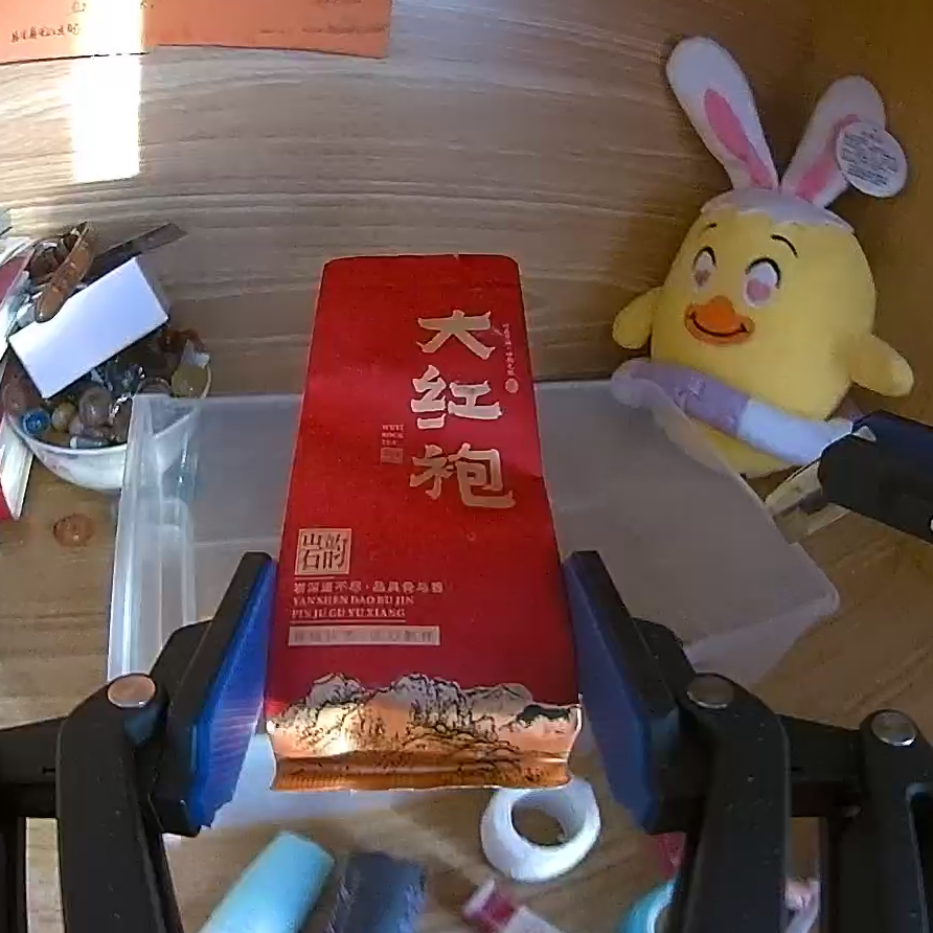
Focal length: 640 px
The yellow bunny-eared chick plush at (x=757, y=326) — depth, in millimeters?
I'd estimate 329 millimeters.
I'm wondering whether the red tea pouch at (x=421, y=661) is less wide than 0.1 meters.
Yes.
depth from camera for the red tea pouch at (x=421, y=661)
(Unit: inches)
Its depth is about 4.1 inches.
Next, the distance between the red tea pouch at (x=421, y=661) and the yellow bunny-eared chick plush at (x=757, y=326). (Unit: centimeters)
Estimated: 30.8 centimeters.
